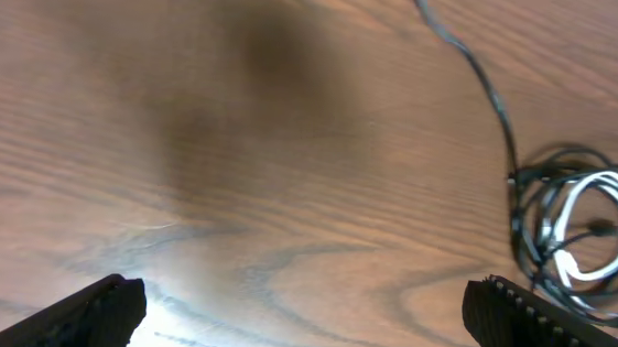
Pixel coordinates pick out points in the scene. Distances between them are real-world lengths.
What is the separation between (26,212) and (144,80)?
11.3 cm

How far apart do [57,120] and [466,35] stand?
0.34 m

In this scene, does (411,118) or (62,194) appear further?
(411,118)

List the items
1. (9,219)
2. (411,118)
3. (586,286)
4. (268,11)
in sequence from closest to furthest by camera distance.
1. (9,219)
2. (268,11)
3. (411,118)
4. (586,286)

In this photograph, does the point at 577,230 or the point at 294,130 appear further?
the point at 577,230

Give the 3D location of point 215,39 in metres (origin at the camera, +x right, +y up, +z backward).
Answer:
(-0.070, 0.101, -0.266)

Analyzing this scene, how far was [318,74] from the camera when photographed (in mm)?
286

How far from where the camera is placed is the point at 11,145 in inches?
8.83

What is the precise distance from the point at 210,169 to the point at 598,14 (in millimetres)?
434

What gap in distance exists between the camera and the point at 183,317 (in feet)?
0.80

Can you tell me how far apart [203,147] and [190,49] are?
0.240 ft

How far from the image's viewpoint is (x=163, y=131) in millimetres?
250

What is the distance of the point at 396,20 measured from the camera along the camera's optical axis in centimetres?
31.0

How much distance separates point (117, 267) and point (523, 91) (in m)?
0.38

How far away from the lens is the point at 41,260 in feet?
0.73

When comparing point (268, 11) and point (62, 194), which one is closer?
point (62, 194)

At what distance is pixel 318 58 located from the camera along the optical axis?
287mm

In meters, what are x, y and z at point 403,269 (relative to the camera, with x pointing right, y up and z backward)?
(0.077, -0.078, -0.291)

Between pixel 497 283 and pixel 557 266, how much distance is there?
0.31 meters

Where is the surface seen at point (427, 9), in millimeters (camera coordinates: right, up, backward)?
(107, 148, -320)

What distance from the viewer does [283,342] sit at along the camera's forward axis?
26.0cm

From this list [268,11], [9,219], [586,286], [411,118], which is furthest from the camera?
[586,286]

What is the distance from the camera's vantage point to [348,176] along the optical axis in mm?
285
